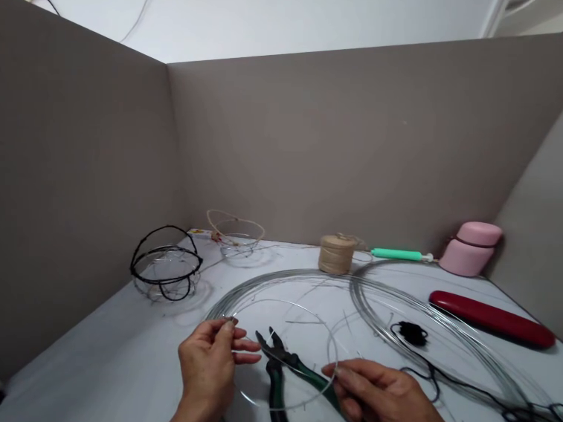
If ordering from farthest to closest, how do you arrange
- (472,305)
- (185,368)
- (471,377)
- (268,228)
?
(268,228) → (472,305) → (471,377) → (185,368)

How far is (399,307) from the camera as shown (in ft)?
1.65

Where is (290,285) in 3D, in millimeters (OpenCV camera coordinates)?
(14, 219, 535)

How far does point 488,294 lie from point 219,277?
580mm

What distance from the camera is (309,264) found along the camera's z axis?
2.072 feet

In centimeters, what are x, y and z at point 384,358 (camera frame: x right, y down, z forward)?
(15.1, 29.7, 38.6)

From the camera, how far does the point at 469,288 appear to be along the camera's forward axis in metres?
0.59

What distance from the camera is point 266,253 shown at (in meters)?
0.67

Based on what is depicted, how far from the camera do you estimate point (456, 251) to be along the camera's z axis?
0.64 meters

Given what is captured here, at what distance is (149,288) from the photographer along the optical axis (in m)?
0.47

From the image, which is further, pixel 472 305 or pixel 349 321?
pixel 472 305

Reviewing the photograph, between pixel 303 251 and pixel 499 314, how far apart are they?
402 mm

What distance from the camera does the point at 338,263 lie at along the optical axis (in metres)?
0.57

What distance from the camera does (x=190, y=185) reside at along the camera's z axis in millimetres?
715

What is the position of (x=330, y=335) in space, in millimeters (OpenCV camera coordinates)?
(78, 279, 416)

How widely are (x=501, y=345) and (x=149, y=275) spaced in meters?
0.67

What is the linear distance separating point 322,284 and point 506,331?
0.31 m

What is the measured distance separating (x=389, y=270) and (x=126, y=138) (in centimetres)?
87.9

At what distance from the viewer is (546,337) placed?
0.46 m

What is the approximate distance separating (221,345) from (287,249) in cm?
44.2

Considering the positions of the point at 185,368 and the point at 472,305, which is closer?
the point at 185,368

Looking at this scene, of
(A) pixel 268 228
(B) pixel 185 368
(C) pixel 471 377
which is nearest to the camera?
(B) pixel 185 368
